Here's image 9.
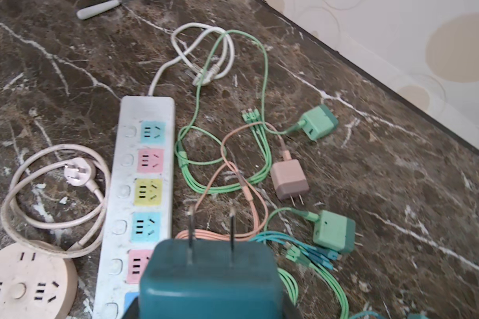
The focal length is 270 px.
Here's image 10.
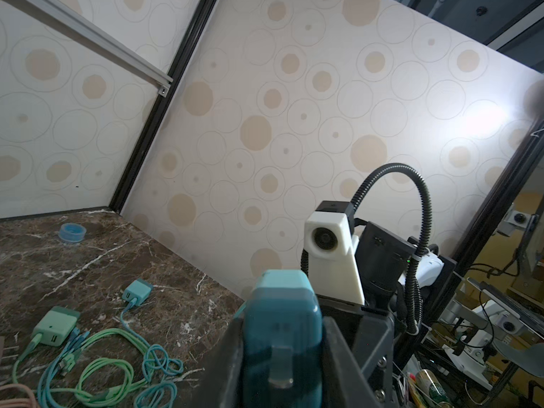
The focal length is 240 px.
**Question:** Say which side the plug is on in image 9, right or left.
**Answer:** Right

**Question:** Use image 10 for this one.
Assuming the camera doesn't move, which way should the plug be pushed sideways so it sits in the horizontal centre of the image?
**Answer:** Right

